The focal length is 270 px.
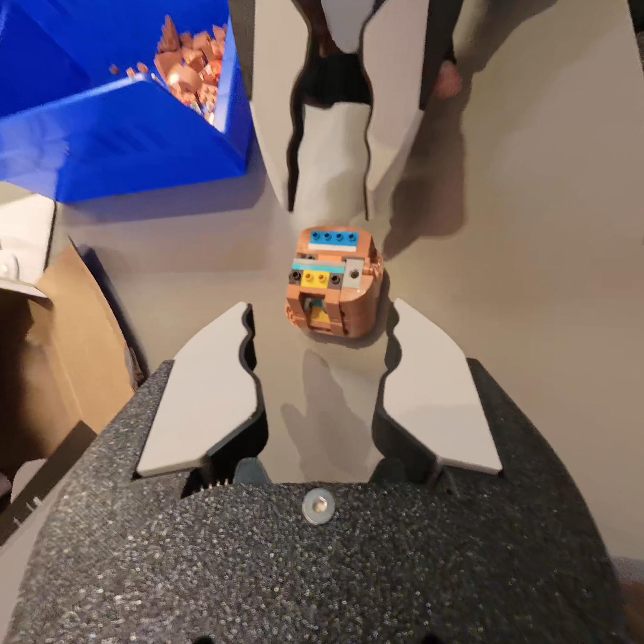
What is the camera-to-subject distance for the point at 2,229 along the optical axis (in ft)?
1.178

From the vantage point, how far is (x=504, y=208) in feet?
0.588

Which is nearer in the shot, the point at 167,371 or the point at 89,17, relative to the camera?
the point at 167,371

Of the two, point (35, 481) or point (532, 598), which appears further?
point (35, 481)

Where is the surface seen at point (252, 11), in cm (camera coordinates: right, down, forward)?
(-3.1, -14.0, 12.2)

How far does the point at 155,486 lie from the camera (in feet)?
0.184

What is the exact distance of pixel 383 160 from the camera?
139mm

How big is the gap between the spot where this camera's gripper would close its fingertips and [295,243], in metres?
0.100

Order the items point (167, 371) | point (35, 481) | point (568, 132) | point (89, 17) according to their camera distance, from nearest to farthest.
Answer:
point (167, 371) → point (35, 481) → point (568, 132) → point (89, 17)

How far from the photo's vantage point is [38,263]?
324mm

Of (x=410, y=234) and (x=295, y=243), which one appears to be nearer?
(x=410, y=234)

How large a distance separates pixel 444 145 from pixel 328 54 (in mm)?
99

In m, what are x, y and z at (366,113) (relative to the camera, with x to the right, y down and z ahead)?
(0.036, -0.172, 0.222)

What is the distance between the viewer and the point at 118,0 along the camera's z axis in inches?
11.07

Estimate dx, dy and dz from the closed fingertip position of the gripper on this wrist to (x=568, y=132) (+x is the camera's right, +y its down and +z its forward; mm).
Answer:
(160, -112, 30)

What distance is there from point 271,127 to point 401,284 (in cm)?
12.3

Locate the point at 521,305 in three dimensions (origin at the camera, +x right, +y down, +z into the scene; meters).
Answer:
(0.124, -0.010, 0.168)

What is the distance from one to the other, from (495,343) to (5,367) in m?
0.490

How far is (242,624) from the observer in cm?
3.8

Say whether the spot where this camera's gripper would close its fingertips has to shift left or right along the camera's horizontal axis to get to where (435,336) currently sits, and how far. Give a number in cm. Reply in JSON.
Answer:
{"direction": "right", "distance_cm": 4.3}

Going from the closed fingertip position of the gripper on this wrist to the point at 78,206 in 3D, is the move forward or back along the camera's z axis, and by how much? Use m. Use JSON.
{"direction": "forward", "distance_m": 0.179}

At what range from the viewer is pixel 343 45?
0.745ft

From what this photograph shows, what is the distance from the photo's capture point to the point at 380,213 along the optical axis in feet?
0.674

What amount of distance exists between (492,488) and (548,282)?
6.34 inches

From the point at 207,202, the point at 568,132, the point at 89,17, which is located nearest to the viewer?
the point at 568,132

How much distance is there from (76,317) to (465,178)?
38.5 centimetres

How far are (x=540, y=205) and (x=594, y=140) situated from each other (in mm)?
50
